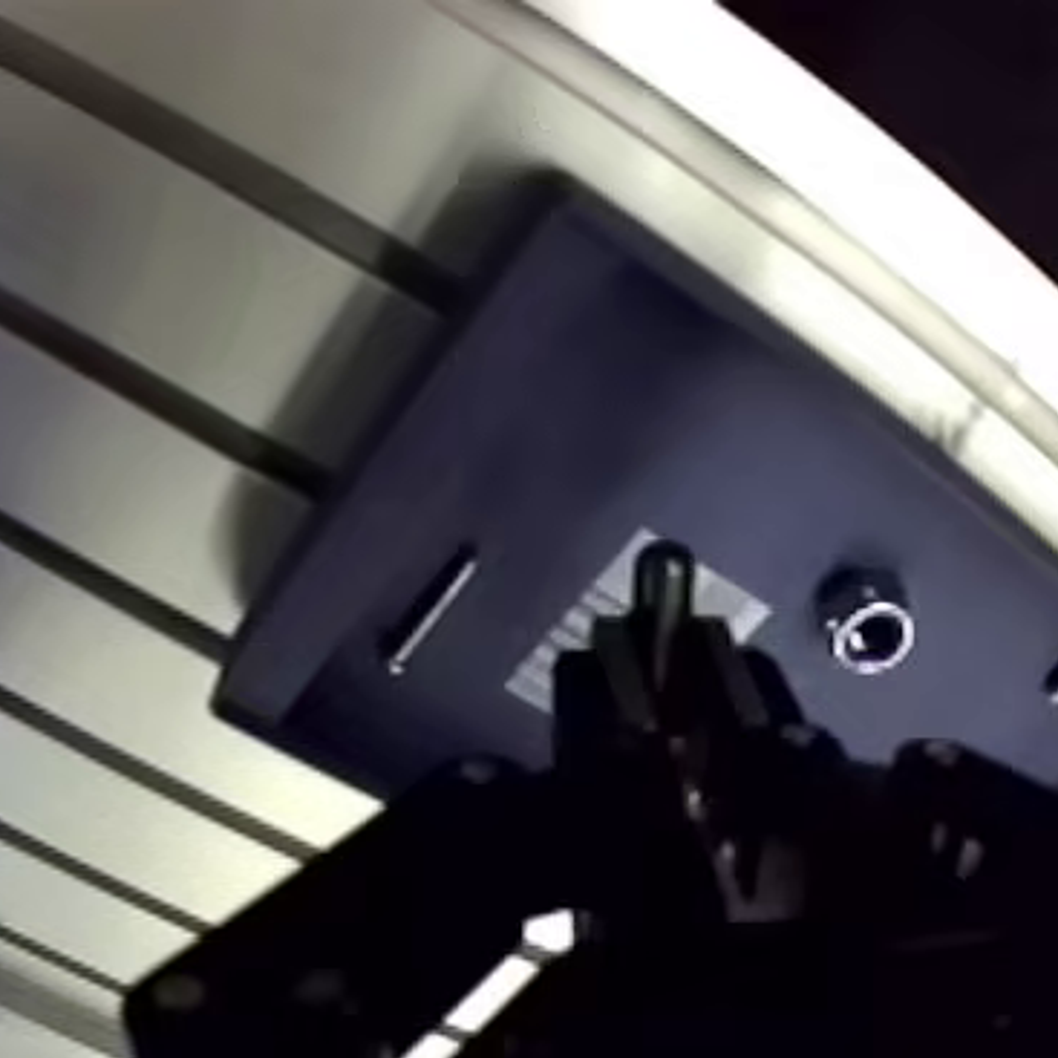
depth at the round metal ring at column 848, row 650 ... 22.7 centimeters
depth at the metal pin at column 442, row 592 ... 23.1 centimeters
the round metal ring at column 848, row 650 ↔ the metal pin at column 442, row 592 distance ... 8.8 centimeters
